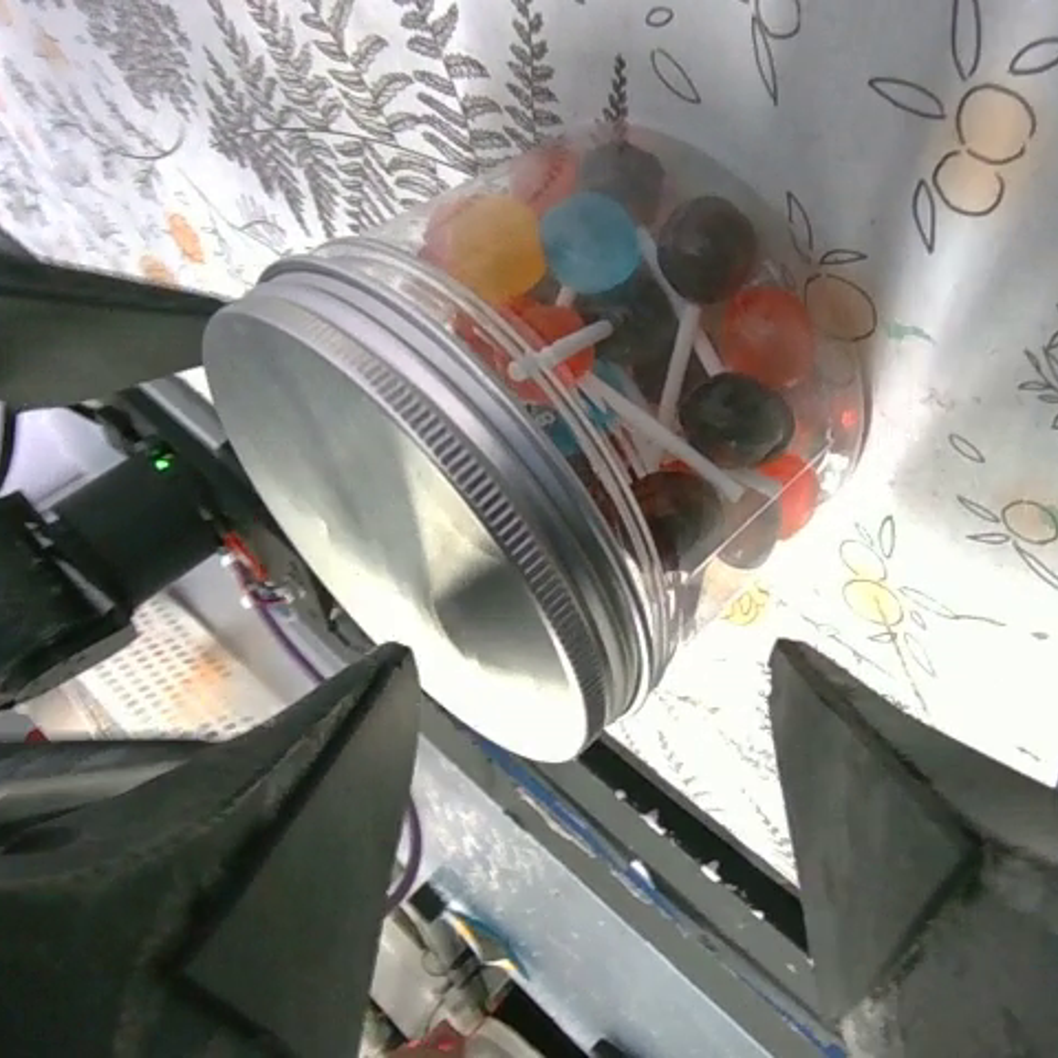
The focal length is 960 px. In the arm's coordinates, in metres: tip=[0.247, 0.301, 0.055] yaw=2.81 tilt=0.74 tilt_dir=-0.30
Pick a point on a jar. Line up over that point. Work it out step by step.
Jar: pixel (538, 397)
Where the gripper would land: (592, 657)
Error right in the picture: about -0.009 m
Error up in the picture: about 0.048 m
Picture right, in the arm's axes = (cos(yaw), sin(yaw)) = (cos(2.81), sin(2.81)) = (-0.946, 0.326)
Picture up, in the arm's axes = (-sin(yaw), cos(yaw)) = (-0.326, -0.946)
Move = error right * picture right + error up * picture up = -0.009 * (-0.946, 0.326) + 0.048 * (-0.326, -0.946) = (-0.007, -0.048) m
New position = tip + move = (0.247, 0.301) + (-0.007, -0.048) = (0.240, 0.253) m
Length of the move = sqrt((-0.007)^2 + (-0.048)^2) = 0.049 m
Lined up before the move (within 0.02 m)? 0.049 >= 0.02, so no
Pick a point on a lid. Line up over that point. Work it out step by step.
Lid: pixel (422, 494)
Where the gripper would land: (592, 657)
Error right in the picture: about -0.015 m
Error up in the picture: about 0.038 m
Picture right, in the arm's axes = (cos(yaw), sin(yaw)) = (cos(2.81), sin(2.81)) = (-0.946, 0.326)
Picture up, in the arm's axes = (-sin(yaw), cos(yaw)) = (-0.326, -0.946)
Move = error right * picture right + error up * picture up = -0.015 * (-0.946, 0.326) + 0.038 * (-0.326, -0.946) = (0.002, -0.041) m
New position = tip + move = (0.247, 0.301) + (0.002, -0.041) = (0.249, 0.260) m
Length of the move = sqrt(0.002^2 + (-0.041)^2) = 0.041 m
Lined up before the move (within 0.02 m)? 0.041 >= 0.02, so no
